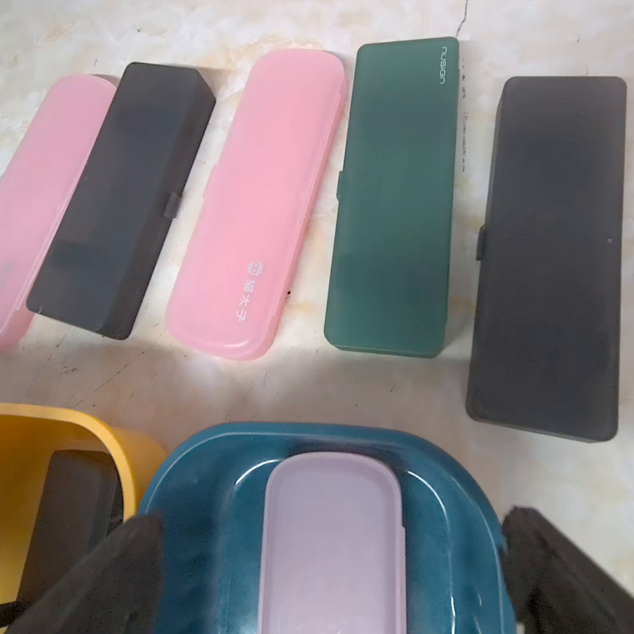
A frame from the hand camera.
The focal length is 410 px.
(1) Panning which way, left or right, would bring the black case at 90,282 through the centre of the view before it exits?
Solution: Left.
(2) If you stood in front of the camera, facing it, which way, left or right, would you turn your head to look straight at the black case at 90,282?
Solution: Right.
